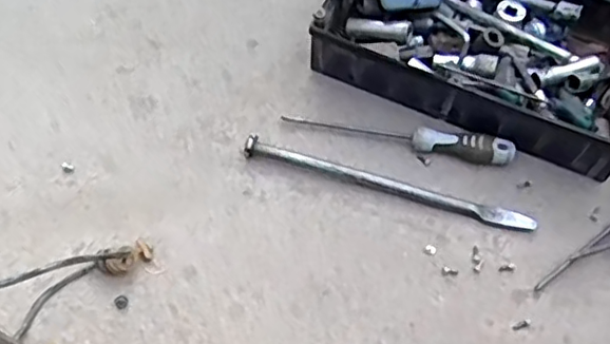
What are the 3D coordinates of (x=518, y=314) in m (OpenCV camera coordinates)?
(0.210, 0.140, 0.638)

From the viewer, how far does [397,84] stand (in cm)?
70.9

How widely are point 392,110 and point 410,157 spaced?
0.199 ft

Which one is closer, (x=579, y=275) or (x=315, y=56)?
(x=579, y=275)

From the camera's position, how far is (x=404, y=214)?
0.68m

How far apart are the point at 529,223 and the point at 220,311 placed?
0.33 m

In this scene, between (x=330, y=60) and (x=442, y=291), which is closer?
(x=442, y=291)

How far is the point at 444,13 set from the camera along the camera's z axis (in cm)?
74.9

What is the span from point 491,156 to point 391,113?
12.0cm

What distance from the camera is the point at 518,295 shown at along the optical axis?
647 millimetres

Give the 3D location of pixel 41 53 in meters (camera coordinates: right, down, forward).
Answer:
(-0.305, -0.138, 0.753)

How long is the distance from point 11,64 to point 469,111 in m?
0.52

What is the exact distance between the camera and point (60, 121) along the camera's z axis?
2.339 feet

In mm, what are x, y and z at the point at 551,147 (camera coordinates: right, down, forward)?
(262, -26, 691)

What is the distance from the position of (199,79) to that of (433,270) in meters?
0.34

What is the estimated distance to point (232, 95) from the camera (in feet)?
2.44

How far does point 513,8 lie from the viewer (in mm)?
747

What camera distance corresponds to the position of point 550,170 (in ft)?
2.33

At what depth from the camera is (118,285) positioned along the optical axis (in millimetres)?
627

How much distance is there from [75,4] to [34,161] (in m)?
0.22

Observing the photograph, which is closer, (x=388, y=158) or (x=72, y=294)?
(x=72, y=294)
